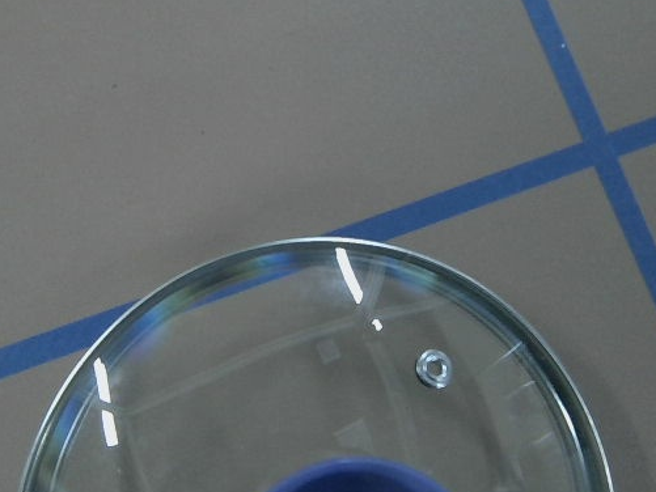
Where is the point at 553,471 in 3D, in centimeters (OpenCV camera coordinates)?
(7.7, 7.8, 20.9)

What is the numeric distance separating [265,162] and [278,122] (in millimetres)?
16

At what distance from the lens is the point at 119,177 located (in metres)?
0.219

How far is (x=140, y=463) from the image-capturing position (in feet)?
0.657

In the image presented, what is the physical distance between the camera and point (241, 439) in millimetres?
204

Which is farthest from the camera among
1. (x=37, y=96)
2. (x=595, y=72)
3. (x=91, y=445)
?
(x=595, y=72)

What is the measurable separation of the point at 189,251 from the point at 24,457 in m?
0.089

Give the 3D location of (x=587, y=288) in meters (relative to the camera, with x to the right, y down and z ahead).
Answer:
(0.096, 0.016, 0.228)

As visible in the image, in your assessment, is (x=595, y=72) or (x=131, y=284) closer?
(x=131, y=284)

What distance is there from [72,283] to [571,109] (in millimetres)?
197

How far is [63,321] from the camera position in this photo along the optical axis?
0.209 metres

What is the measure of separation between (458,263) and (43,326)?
14.9 cm

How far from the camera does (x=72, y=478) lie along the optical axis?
0.197 meters

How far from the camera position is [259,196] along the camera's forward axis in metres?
0.222

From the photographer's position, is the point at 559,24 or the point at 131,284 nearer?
the point at 131,284

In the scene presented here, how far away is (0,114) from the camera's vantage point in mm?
218

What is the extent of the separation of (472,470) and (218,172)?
0.138m

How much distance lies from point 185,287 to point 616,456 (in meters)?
0.165

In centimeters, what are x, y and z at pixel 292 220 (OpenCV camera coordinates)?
(-1.3, -0.9, 22.2)

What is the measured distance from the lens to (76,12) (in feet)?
0.745

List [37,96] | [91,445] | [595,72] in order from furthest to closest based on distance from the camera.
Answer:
[595,72], [37,96], [91,445]

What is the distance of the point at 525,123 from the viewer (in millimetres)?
237

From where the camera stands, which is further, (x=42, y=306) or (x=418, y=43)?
(x=418, y=43)
